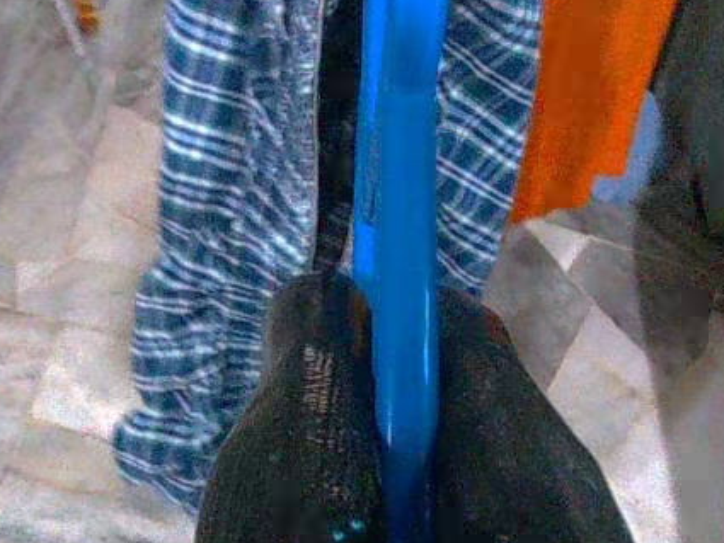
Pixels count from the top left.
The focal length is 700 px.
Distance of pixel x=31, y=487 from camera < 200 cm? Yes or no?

yes

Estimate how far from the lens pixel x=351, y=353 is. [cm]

~7.1 cm

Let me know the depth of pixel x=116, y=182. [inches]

~46.5 in

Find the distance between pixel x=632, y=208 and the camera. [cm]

~130.6 cm

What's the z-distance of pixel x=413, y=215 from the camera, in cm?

~7.2 cm

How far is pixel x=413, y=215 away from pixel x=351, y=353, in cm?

~1.6 cm

